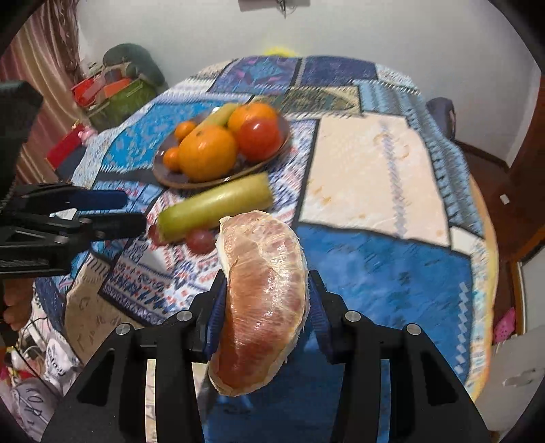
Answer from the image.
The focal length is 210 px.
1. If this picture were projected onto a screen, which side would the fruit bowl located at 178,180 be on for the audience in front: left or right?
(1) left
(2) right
1
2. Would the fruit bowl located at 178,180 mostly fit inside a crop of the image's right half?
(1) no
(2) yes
1
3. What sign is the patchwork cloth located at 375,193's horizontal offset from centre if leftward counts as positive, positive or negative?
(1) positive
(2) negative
2
